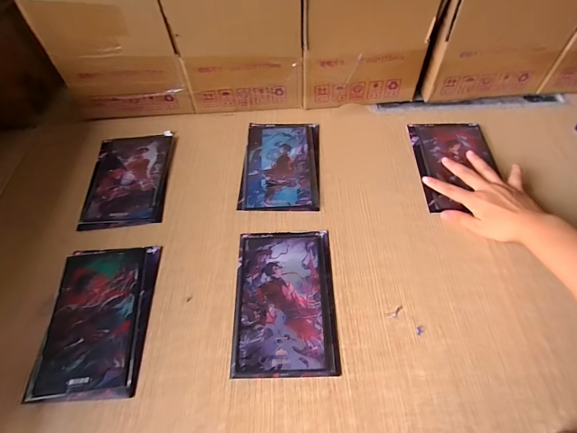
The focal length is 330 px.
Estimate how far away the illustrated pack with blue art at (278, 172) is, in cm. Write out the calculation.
Edges: (278, 124), (278, 211)
Real size ≈ 14.2 cm
Size in pixels = 211 - 124 = 87 px
Depth = focal length × real size / size in pixels = 330 × 14.2 / 87 = 53.9 cm
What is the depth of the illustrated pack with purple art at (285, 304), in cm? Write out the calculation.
Edges: (285, 232), (285, 377)
Real size ≈ 18.2 cm
Size in pixels = 377 - 232 = 145 px
Depth = focal length × real size / size in pixels = 330 × 18.2 / 145 = 41.4 cm
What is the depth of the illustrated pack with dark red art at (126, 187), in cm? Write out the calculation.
Edges: (124, 137), (124, 227)
Real size ≈ 14.5 cm
Size in pixels = 227 - 137 = 90 px
Depth = focal length × real size / size in pixels = 330 × 14.5 / 90 = 53.2 cm
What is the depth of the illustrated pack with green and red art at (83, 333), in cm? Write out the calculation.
Edges: (106, 249), (78, 400)
Real size ≈ 19.2 cm
Size in pixels = √((106 - 78)² + (400 - 249)²) = 154 px
Depth = focal length × real size / size in pixels = 330 × 19.2 / 154 = 41.1 cm
